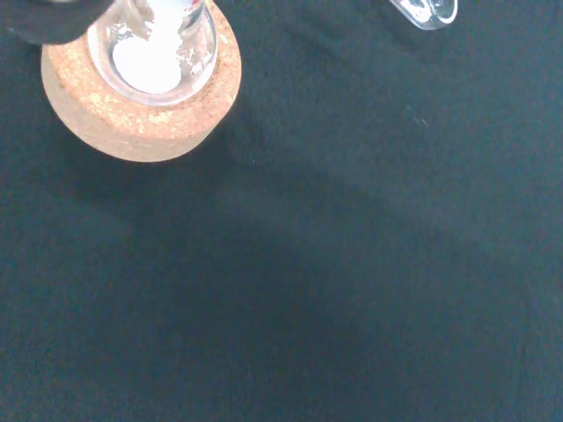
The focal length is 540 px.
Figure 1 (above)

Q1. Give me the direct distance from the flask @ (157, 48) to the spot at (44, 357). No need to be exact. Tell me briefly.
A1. approx 124 mm

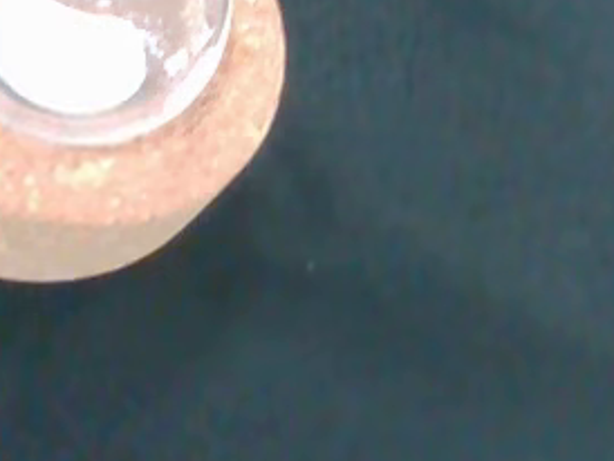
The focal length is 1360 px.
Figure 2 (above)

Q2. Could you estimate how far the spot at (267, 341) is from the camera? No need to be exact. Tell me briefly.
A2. Somewhere near 265 mm.

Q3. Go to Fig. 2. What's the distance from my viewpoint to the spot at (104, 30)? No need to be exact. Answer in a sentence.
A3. The spot at (104, 30) sits about 225 mm away.

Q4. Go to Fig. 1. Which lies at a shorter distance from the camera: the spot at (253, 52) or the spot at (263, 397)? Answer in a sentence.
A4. The spot at (263, 397) is the nearer one.

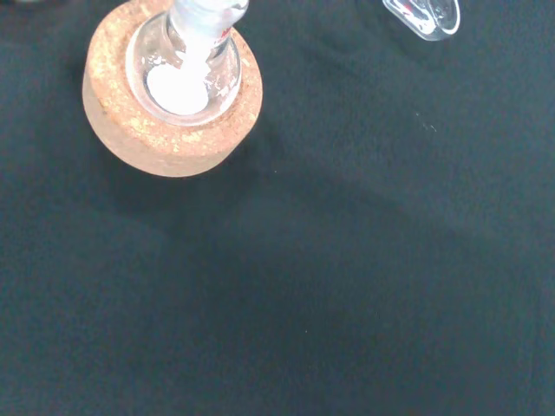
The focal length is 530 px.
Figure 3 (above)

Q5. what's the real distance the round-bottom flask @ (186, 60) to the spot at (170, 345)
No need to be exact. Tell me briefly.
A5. Approximately 122 mm.

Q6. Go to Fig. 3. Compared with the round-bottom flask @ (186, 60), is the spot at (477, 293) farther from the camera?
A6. Yep.

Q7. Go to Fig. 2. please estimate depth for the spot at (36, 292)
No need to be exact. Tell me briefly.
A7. Roughly 249 mm from the viewpoint.

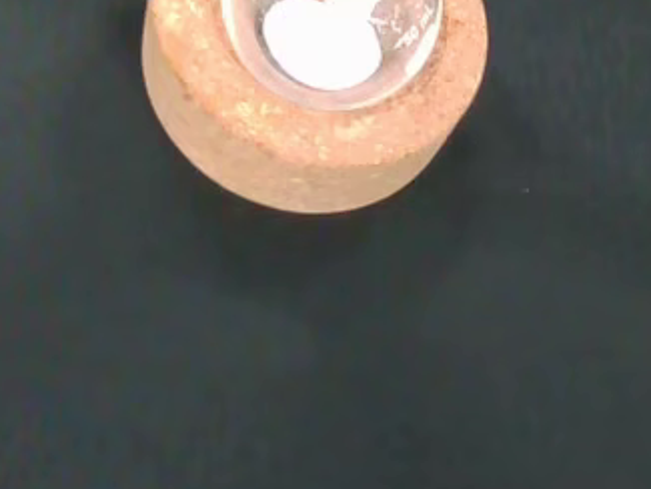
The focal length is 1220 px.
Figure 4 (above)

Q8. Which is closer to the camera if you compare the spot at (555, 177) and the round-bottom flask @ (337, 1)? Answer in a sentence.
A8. It's the round-bottom flask @ (337, 1).

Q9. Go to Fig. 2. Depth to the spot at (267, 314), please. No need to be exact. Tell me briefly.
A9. Close to 267 mm.

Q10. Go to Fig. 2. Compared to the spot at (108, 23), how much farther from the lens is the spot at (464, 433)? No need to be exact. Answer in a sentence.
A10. That's about 53 mm.

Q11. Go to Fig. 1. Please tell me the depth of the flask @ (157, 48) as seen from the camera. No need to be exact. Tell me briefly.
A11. 206 mm, roughly.

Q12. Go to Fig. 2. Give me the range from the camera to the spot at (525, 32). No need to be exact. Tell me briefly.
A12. About 320 mm from the camera.

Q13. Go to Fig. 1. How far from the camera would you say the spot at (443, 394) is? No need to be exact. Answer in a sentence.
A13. Its depth is about 281 mm.

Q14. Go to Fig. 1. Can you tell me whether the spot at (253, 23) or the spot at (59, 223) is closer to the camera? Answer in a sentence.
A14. The nearer one is the spot at (59, 223).

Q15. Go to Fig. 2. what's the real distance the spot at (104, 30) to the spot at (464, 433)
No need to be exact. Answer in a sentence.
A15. It's about 111 mm.

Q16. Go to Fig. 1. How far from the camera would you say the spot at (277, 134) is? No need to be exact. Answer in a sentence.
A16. It's roughly 272 mm from the lens.

